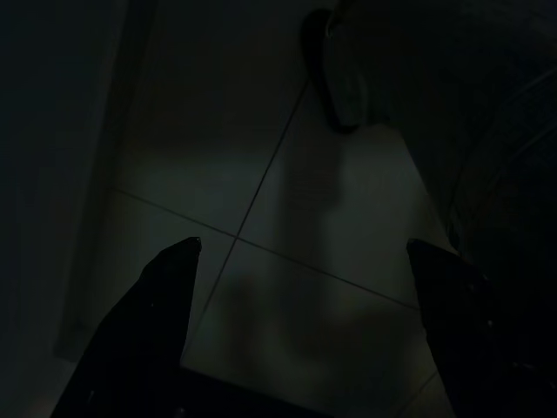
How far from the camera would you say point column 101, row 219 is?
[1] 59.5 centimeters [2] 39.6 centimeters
1
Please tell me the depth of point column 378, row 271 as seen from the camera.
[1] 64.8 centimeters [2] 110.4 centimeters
1
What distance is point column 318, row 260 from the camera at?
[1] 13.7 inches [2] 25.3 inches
2
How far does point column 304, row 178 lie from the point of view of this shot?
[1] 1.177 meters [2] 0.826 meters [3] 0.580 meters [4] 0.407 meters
3
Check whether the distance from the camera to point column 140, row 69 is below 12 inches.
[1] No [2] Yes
1
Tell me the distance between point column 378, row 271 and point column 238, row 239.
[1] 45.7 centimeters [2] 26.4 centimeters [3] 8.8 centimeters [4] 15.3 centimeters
2
